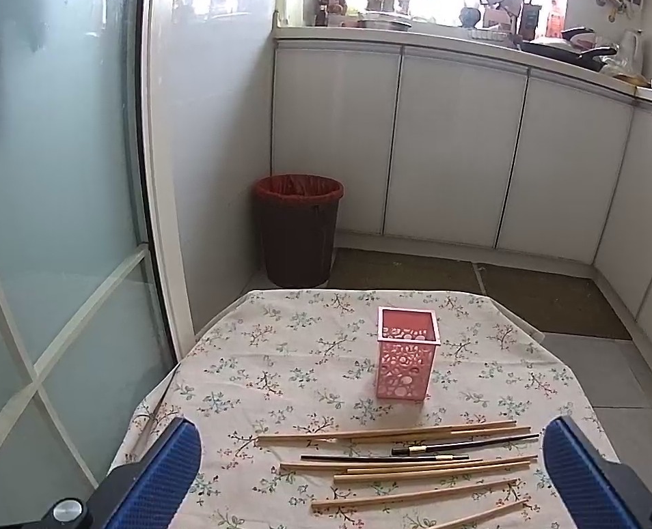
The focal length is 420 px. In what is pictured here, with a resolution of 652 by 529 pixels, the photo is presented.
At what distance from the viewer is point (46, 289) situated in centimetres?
33.3

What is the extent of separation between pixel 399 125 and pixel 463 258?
53.5cm

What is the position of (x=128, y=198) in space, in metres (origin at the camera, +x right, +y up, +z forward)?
(-0.248, 0.086, 0.484)

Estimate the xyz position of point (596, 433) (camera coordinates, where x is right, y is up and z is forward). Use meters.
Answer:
(0.374, -0.230, 0.462)

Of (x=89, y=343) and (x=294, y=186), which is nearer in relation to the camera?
(x=89, y=343)

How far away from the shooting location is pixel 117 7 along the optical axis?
36.4 cm

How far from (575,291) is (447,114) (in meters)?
0.772

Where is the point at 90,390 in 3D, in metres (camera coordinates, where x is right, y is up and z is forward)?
(-0.262, -0.129, 0.395)

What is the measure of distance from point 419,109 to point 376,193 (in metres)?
0.320

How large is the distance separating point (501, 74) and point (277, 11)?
0.727 meters

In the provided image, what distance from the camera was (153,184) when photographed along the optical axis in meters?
0.504

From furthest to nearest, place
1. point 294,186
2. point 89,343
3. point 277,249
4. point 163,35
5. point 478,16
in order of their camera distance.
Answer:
1. point 478,16
2. point 294,186
3. point 277,249
4. point 163,35
5. point 89,343

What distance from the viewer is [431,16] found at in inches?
63.12

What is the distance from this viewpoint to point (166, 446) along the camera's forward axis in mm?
94

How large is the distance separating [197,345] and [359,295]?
11.54 inches

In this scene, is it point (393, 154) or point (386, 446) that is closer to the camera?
point (386, 446)

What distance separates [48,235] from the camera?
334 millimetres

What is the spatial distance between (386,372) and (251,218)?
881 millimetres

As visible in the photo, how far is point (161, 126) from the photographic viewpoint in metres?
0.500

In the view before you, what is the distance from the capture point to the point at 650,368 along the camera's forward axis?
94.6 centimetres

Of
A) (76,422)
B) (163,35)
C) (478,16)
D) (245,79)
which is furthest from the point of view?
(478,16)

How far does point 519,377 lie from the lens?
57.6 centimetres

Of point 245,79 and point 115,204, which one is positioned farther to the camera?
point 245,79
